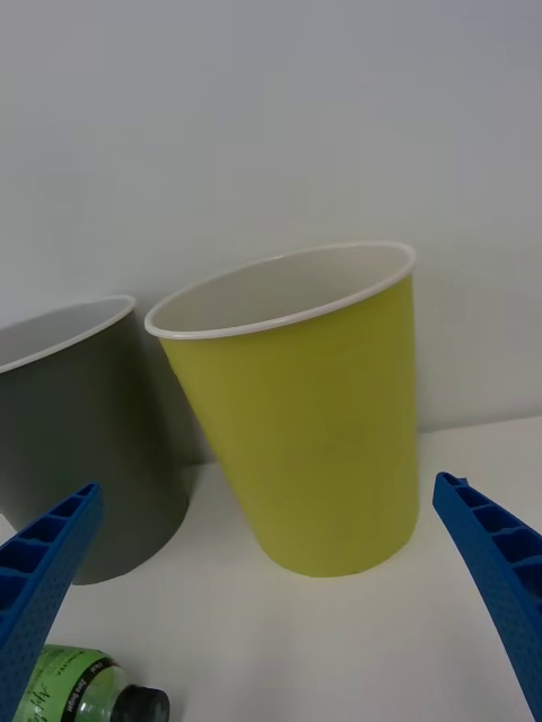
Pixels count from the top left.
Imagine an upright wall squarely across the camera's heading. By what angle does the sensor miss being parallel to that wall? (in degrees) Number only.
22
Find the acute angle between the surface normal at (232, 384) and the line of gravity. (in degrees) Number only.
82
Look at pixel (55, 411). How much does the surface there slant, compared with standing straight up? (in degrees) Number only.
9
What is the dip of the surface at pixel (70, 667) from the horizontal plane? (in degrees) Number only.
12
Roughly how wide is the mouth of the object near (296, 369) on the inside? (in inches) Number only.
7.7
